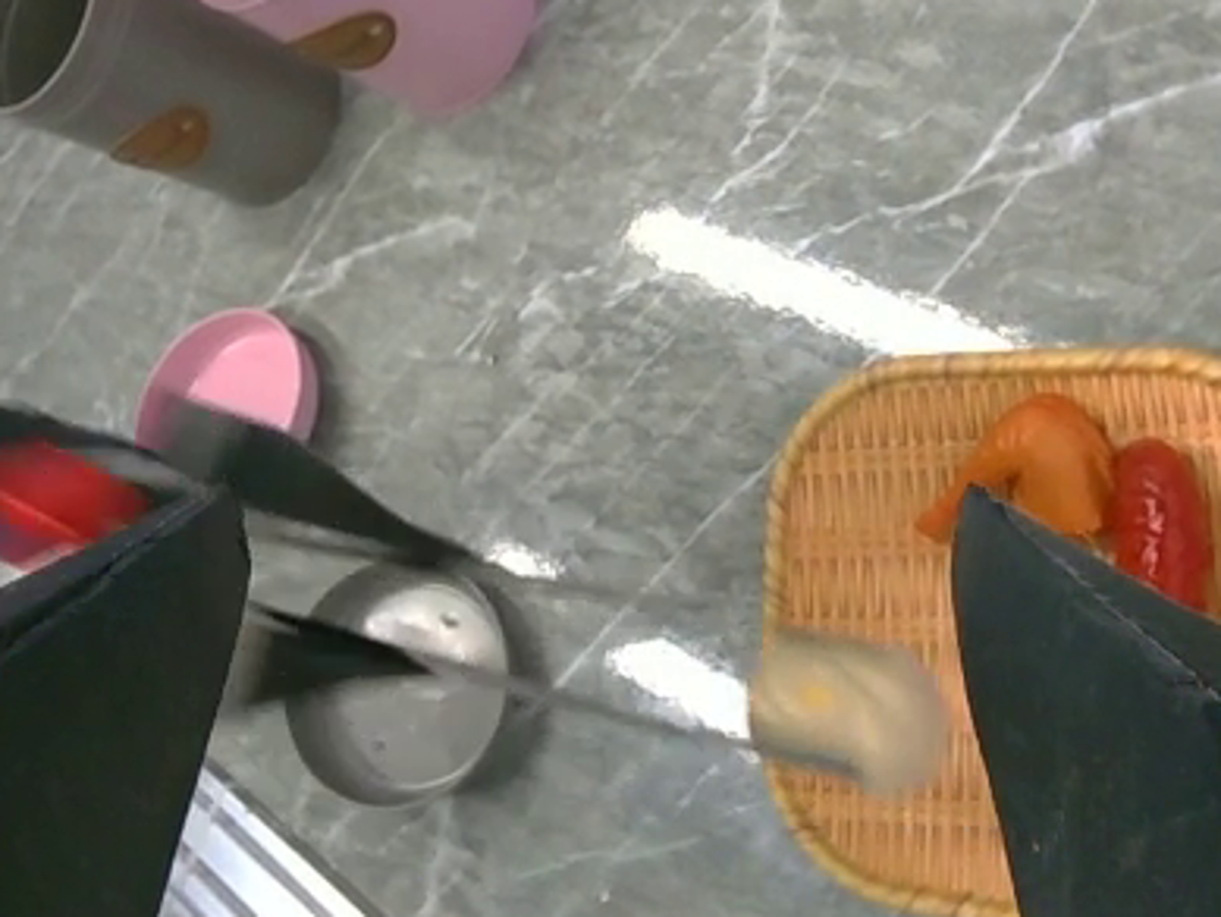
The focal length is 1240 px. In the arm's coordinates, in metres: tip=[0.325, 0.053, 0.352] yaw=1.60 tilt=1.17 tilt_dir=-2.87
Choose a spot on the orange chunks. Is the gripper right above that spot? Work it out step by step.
Orange chunks: pixel (1037, 463)
Going straight down, the gripper lands at: (1120, 611)
Gap right in the picture ≈ -0.018 m
Gap up in the picture ≈ 0.050 m
Picture right, in the arm's axes = (cos(yaw), sin(yaw)) = (cos(1.60), sin(1.60)) = (-0.029, 1.000)
Picture up, in the arm's axes = (-sin(yaw), cos(yaw)) = (-1.000, -0.029)
Move = gap right × picture right + gap up × picture up = -0.018 × (-0.029, 1.000) + 0.050 × (-1.000, -0.029) = (-0.049, -0.019) m
Target = tip + move = (0.325, 0.053) + (-0.049, -0.019) = (0.276, 0.034) m
Distance to move = √((-0.049)² + (-0.019)²) = 0.053 m
Lined up (within 0.02 m)? 0.053 ≥ 0.02, so no
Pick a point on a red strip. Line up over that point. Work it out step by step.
Red strip: pixel (1153, 510)
Going straight down, the gripper lands at: (1120, 611)
Gap right in the picture ≈ 0.019 m
Gap up in the picture ≈ 0.030 m
Picture right, in the arm's axes = (cos(yaw), sin(yaw)) = (cos(1.60), sin(1.60)) = (-0.029, 1.000)
Picture up, in the arm's axes = (-sin(yaw), cos(yaw)) = (-1.000, -0.029)
Move = gap right × picture right + gap up × picture up = 0.019 × (-0.029, 1.000) + 0.030 × (-1.000, -0.029) = (-0.031, 0.018) m
Target = tip + move = (0.325, 0.053) + (-0.031, 0.018) = (0.294, 0.071) m
Distance to move = √((-0.031)² + 0.018²) = 0.036 m
Already lined up (within 0.02 m)? 0.036 ≥ 0.02, so no
